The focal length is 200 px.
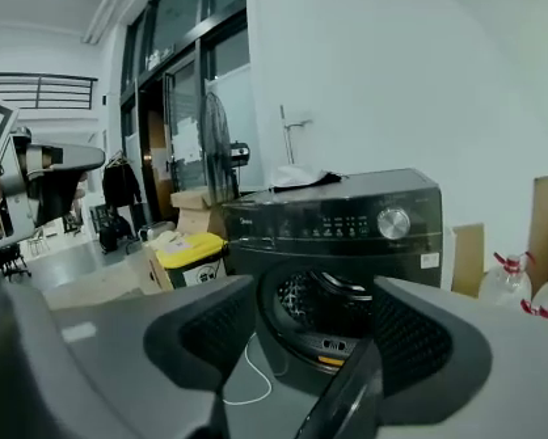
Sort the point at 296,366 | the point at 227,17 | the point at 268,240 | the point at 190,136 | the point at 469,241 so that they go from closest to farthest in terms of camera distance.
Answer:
the point at 268,240 < the point at 296,366 < the point at 469,241 < the point at 227,17 < the point at 190,136

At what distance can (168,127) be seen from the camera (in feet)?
7.70

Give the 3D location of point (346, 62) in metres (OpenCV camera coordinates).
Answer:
(0.393, -0.900, 0.863)

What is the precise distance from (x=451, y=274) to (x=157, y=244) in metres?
1.81

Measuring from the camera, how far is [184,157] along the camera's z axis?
236.4cm

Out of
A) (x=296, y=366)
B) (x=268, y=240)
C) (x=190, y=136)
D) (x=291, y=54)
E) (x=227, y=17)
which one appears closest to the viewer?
(x=268, y=240)

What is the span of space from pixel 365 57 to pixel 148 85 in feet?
10.66

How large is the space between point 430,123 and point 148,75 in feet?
11.78

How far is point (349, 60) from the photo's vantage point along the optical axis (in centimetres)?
85.3

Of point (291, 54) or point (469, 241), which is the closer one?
point (469, 241)

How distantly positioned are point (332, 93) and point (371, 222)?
3.153 feet

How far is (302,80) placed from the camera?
1.04 meters

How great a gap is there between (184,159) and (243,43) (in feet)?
4.98

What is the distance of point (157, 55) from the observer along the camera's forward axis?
6.901 feet

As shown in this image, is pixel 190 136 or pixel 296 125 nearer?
pixel 296 125

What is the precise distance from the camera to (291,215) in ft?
1.57

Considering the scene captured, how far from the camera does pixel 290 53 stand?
1018mm

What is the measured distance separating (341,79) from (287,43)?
0.48 meters

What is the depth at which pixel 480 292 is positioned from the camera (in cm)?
62.8

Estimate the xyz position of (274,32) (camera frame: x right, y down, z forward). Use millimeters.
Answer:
(-52, -1286, 1019)

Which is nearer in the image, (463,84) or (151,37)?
(463,84)

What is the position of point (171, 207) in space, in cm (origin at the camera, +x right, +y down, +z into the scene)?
(-166.5, -15.0, 313.0)

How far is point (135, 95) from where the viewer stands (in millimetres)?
2646
